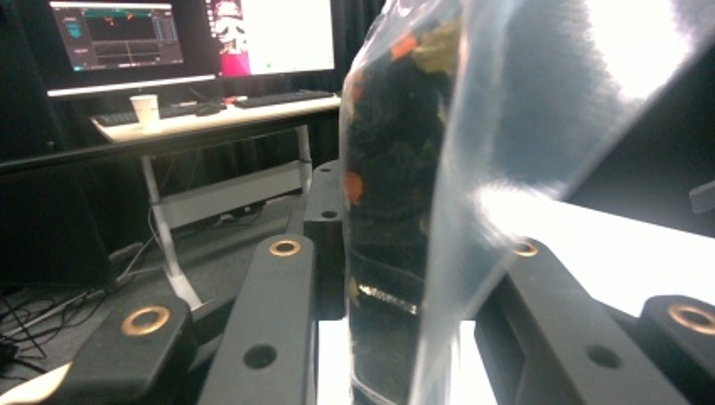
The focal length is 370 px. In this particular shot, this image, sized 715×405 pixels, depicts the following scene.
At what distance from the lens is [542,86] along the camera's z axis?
59mm

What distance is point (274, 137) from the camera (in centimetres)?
231.7

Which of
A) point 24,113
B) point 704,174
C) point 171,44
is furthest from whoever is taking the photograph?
point 171,44

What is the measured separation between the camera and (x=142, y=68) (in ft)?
4.693

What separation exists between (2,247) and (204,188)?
2.549ft

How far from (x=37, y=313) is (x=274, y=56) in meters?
1.522

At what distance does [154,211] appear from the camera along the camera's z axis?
5.098 feet

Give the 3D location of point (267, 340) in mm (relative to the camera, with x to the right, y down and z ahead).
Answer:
(-13, 20, 54)

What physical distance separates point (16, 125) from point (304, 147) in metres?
1.132

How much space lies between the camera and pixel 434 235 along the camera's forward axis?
0.225 feet

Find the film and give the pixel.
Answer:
(397, 210)

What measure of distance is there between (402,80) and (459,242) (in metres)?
0.031

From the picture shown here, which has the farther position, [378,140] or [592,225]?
[592,225]

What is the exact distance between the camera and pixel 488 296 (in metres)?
0.074

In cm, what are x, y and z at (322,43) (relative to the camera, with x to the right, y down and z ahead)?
(-17.7, -81.2, 185.7)

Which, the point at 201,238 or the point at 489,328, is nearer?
the point at 489,328

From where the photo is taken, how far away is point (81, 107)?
141.3 cm

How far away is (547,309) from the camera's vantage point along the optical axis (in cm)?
6.1
